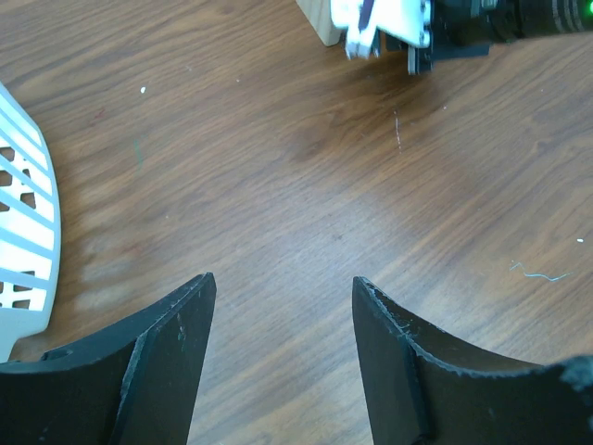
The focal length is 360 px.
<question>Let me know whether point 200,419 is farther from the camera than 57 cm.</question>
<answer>no</answer>
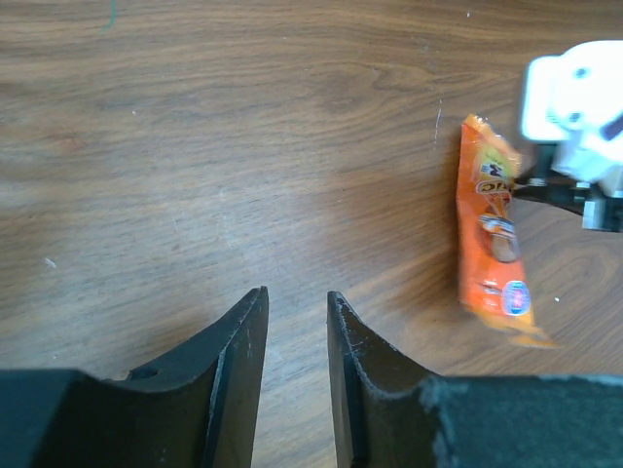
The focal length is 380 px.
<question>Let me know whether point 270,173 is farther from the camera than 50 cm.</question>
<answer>no</answer>
